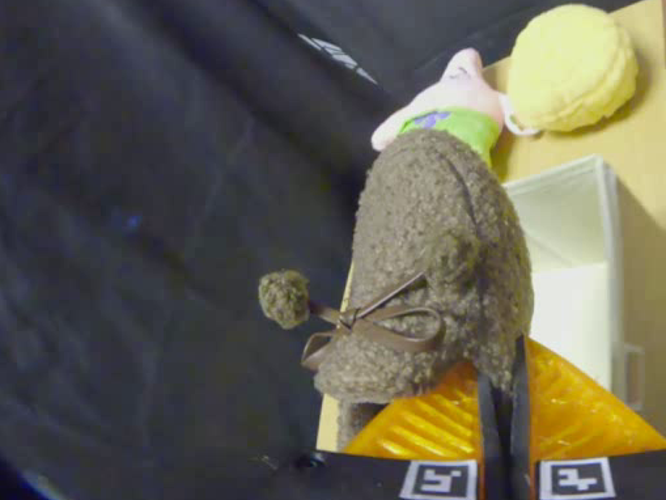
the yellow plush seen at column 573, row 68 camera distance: 13.4 in
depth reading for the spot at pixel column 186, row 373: 24.8 in
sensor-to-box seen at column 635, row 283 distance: 7.1 in
